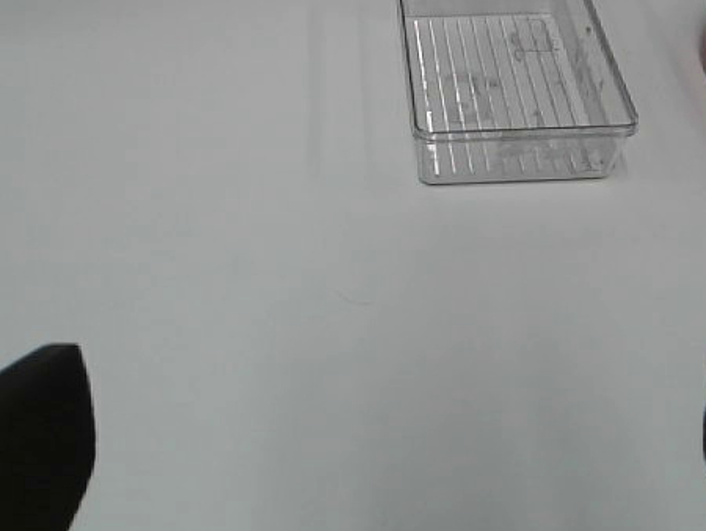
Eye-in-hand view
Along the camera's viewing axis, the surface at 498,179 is 47.6 cm out.
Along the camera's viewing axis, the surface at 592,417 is 38.3 cm out.
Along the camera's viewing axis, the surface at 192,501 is 36.6 cm out.
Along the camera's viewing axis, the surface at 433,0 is 56.8 cm out.
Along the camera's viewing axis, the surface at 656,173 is 47.9 cm out.
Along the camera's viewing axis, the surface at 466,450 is 37.5 cm out.
